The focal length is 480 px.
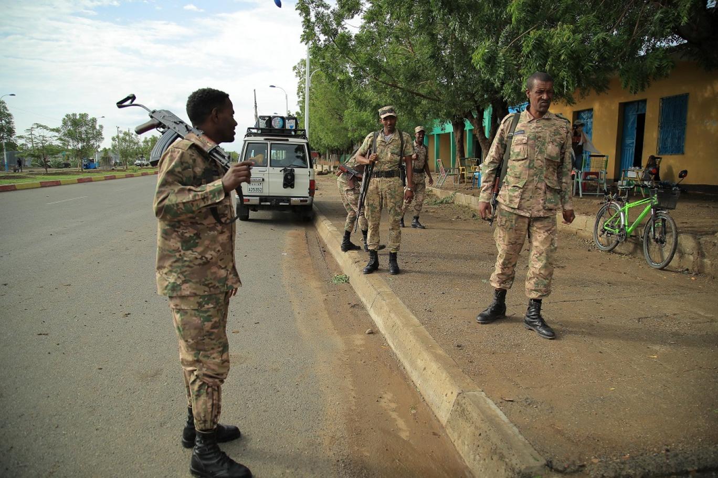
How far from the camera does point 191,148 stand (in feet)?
7.40

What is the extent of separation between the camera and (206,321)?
2.31m

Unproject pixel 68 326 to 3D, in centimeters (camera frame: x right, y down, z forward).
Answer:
(-258, 78, 427)

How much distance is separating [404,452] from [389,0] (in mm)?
8811

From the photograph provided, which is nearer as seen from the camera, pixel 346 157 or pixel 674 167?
pixel 674 167

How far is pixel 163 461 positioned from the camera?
8.04ft

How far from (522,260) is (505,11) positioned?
3782mm

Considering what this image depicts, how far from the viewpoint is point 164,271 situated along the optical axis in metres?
2.28

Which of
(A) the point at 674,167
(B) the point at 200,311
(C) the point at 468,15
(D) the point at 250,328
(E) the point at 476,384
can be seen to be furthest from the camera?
(A) the point at 674,167

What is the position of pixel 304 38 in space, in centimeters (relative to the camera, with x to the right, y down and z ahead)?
(-136, -498, 1193)

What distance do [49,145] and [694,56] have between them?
43516 millimetres

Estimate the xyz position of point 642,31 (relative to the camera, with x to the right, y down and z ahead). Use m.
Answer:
(3.77, -2.76, 6.41)

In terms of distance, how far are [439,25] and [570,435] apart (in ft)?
31.4

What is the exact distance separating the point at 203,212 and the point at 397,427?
166 centimetres

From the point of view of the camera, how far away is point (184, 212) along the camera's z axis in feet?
7.10

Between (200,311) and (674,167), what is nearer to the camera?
(200,311)

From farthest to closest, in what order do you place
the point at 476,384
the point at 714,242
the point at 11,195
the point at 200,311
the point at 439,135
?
the point at 439,135, the point at 11,195, the point at 714,242, the point at 476,384, the point at 200,311

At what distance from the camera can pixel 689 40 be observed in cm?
741

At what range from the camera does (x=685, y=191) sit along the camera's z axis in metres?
6.05

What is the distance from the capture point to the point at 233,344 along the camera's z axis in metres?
3.96

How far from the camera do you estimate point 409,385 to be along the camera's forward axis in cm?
336

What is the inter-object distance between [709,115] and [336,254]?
33.2ft
